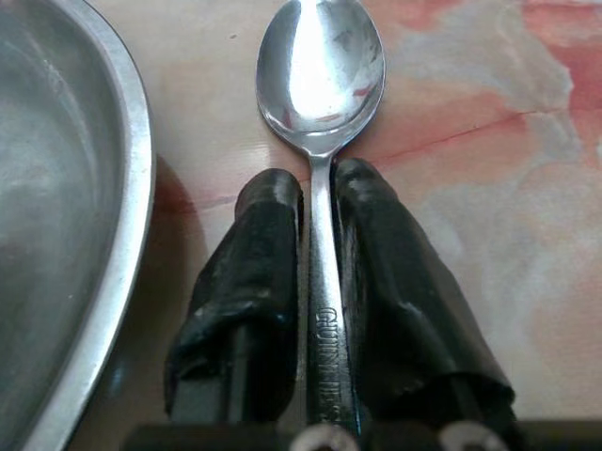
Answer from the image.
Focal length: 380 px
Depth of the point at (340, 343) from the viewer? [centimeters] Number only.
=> 7.9
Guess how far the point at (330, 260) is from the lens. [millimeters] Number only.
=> 90
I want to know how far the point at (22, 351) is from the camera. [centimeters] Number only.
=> 8.1
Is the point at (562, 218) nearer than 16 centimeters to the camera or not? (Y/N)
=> Y
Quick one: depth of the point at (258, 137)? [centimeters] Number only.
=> 11.2
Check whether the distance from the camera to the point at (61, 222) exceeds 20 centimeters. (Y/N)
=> N
